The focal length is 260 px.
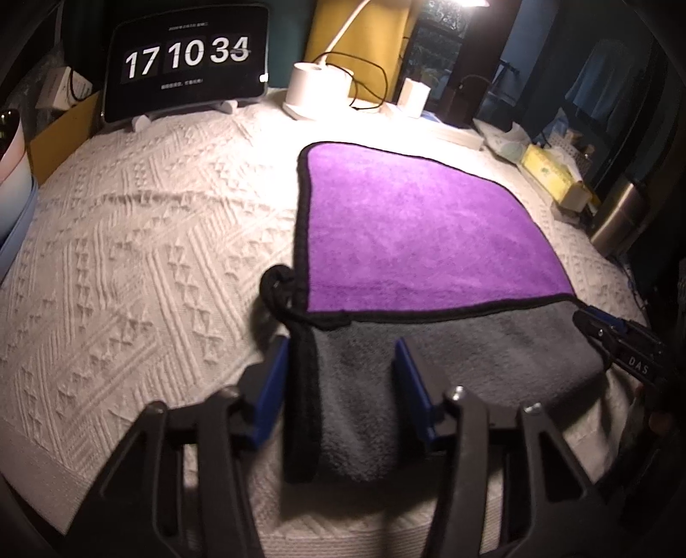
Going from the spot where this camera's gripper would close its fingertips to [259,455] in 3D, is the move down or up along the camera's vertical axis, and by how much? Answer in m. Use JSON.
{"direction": "down", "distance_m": 0.046}

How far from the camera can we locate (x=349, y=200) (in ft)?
0.684

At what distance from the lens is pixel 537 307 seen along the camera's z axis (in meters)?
0.178

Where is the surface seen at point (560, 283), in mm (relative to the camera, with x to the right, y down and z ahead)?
(239, 6, 213)

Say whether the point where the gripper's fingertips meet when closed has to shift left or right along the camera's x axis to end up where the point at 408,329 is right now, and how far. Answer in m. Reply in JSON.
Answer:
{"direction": "right", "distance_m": 0.038}

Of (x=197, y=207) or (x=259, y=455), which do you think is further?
(x=197, y=207)

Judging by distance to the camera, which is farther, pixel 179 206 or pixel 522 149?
pixel 522 149

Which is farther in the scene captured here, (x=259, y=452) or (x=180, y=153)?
(x=180, y=153)

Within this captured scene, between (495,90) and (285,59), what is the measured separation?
239.6 cm

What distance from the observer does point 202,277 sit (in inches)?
5.59

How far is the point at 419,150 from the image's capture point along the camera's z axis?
32.0cm

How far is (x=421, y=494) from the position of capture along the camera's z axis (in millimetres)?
94

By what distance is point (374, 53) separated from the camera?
11.88 inches

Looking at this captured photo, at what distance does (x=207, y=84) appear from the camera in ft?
0.854

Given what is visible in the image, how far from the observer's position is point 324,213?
0.192 meters

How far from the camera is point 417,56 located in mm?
366

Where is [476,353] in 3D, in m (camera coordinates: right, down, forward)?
(0.080, 0.045, 0.136)

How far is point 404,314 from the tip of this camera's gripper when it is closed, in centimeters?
4.4

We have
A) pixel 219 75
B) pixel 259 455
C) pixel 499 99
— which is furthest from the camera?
pixel 499 99

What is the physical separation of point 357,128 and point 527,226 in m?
0.257

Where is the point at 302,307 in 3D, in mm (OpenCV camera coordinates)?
(-21, 16, 141)

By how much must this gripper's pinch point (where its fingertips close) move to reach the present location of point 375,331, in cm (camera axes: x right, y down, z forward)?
(1.8, -0.7, 0.4)

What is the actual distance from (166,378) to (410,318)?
13.7 centimetres

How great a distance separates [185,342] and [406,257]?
0.151m

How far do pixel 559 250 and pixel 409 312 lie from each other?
0.944 feet

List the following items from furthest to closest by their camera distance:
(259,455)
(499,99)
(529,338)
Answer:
(499,99)
(529,338)
(259,455)

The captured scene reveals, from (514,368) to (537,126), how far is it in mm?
2420
